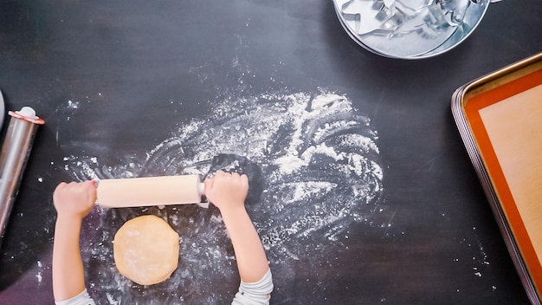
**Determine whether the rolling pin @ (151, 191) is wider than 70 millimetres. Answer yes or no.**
no

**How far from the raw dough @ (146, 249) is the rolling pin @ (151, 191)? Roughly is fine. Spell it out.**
one hundred twelve millimetres

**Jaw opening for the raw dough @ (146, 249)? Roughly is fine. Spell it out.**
one hundred twelve millimetres

